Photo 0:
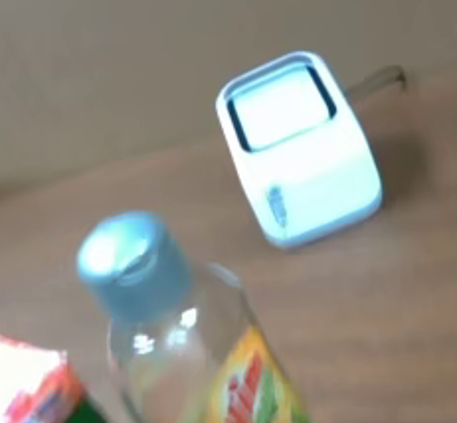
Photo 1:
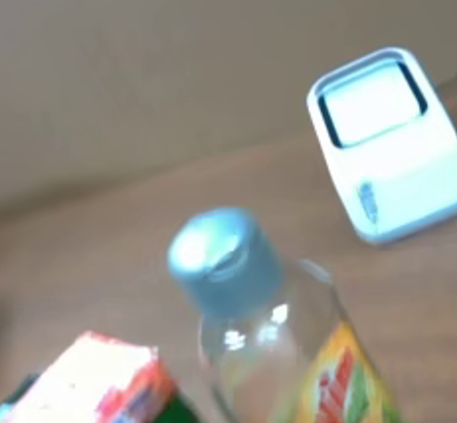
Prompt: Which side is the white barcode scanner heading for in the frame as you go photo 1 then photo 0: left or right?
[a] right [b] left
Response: [b]

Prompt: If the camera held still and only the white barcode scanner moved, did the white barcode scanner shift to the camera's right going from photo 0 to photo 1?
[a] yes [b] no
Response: [a]

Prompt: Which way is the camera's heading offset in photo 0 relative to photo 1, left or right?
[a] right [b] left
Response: [a]

